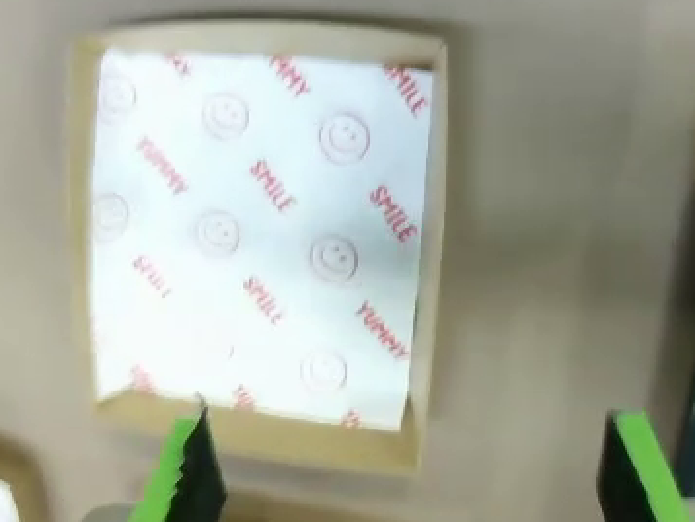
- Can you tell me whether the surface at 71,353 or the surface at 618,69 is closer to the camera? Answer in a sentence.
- The surface at 618,69 is closest.
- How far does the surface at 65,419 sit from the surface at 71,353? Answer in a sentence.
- It's about 1.4 in.
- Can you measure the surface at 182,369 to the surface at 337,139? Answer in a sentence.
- That's roughly 4.4 in.
